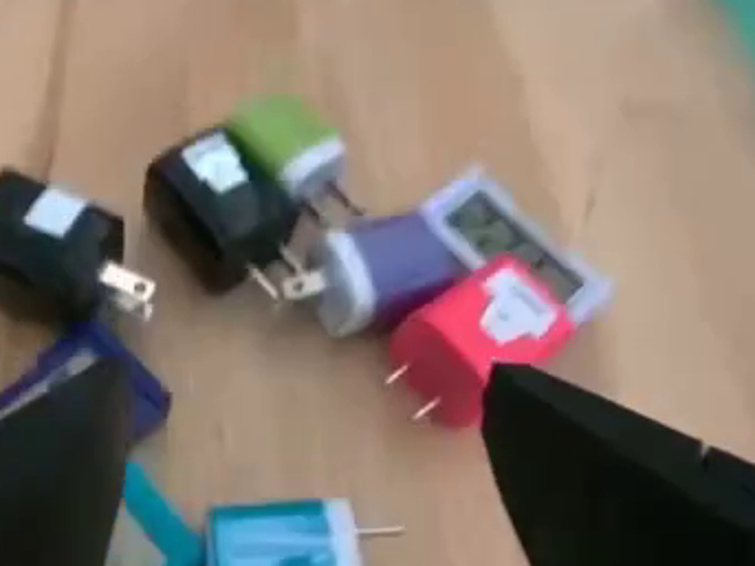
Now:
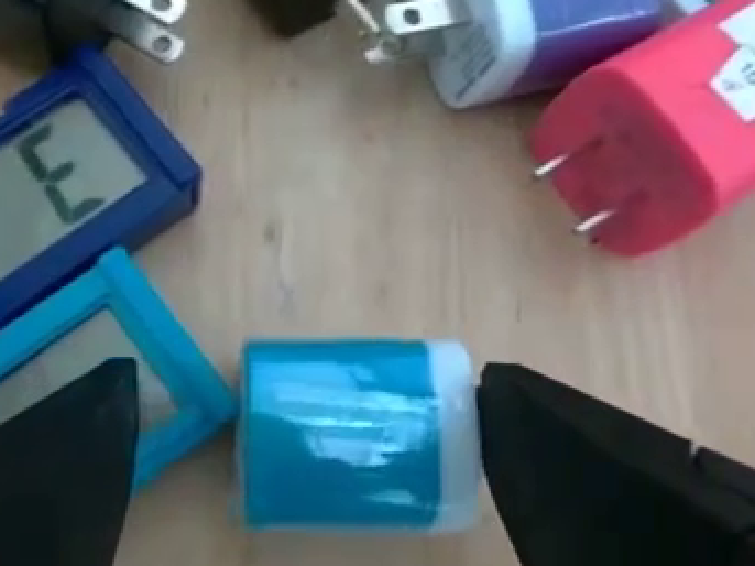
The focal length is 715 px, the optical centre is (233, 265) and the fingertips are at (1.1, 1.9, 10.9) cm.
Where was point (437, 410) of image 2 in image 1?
[333, 545]
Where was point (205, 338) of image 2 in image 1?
[180, 508]
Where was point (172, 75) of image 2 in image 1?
[147, 330]
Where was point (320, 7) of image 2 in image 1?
[240, 278]
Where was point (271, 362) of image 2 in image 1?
[227, 519]
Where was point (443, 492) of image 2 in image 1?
out of view
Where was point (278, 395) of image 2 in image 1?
[233, 541]
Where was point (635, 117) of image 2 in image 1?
[437, 346]
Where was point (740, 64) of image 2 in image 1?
[495, 309]
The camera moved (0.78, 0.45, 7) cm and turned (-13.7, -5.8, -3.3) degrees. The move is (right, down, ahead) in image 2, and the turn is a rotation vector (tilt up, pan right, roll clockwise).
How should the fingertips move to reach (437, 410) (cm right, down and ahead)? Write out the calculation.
In image 1: (333, 545)
Lens distortion: small
With the camera's turn undone = (333, 545) rotated by (13.7, 5.8, 3.3) degrees = (389, 372)
Parallax in x = 389 - 437 = -48 px
Pixels from centre = 389 - 233 = 156 px
Depth = (focal length · move right - pixels from centre · move ahead) / parallax = (715 · 0.78 - 156 · 7) / (-48) = (557.7 - 1092) / (-48) = -534.3 / (-48) = 11.1 cm
Right of the camera = (x - centre x) · depth / focal length = (437 - 233) · 11.1 / 715 = 3.2 cm
Down from the camera = (y - centre y) · depth / focal length = (410 - 265) · 11.1 / 715 = 2.3 cm
From the fingertips = (right, down, depth) - fingertips = (3.2, 2.3, 11.1) - (1.1, 1.9, 10.9) = (2.1, 0.4, 0.2) cm
Between the fingers? maybe
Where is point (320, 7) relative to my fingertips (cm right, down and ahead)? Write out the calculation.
In image 1: (240, 278)
Lens distortion: small
With the camera's turn undone = (240, 278) rotated by (13.7, 5.8, 3.3) degrees = (318, 106)
Parallax in y = 106 - 7 = 99 px
Pixels from centre = 106 - 265 = -159 px
Depth = (focal length · move down - pixels from centre · move ahead) / parallax = (715 · 0.45 - (-159) · 7) / 99 = (321.75 - (-1113)) / 99 = 1434.75 / 99 = 14.5 cm
Right of the camera = (x - centre x) · depth / focal length = (320 - 233) · 14.5 / 715 = 1.8 cm
Down from the camera = (y - centre y) · depth / focal length = (7 - 265) · 14.5 / 715 = -5.2 cm
From the fingertips = (right, down, depth) - fingertips = (1.8, -5.2, 14.5) - (1.1, 1.9, 10.9) = (0.7, -7.1, 3.6) cm
Between the fingers? no
